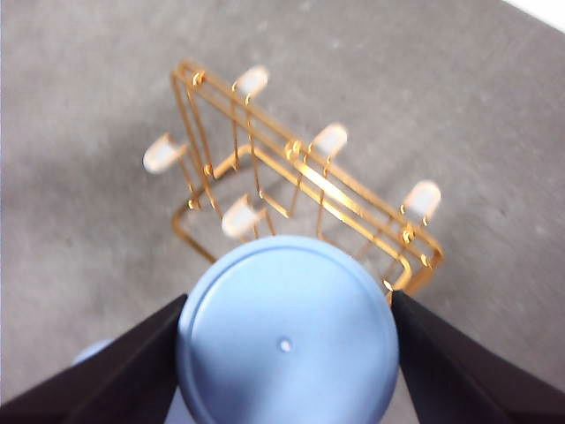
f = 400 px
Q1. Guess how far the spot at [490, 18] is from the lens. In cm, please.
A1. 54.9 cm

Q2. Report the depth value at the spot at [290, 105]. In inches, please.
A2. 19.3 in

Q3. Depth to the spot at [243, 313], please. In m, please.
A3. 0.103 m

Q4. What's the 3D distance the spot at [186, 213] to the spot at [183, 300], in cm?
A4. 32.6 cm

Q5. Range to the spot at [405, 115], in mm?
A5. 484 mm

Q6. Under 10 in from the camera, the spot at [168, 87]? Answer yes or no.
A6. no

